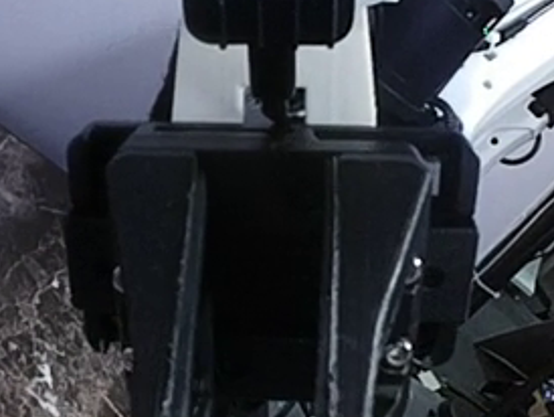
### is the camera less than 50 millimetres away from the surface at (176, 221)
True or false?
false

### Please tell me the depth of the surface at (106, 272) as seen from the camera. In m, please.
Looks like 0.179 metres.

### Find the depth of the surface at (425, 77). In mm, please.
Roughly 236 millimetres.

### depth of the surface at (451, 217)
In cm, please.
17.8 centimetres.

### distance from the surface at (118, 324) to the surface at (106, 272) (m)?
About 0.015 metres, straight-line.

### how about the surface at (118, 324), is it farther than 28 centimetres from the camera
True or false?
false

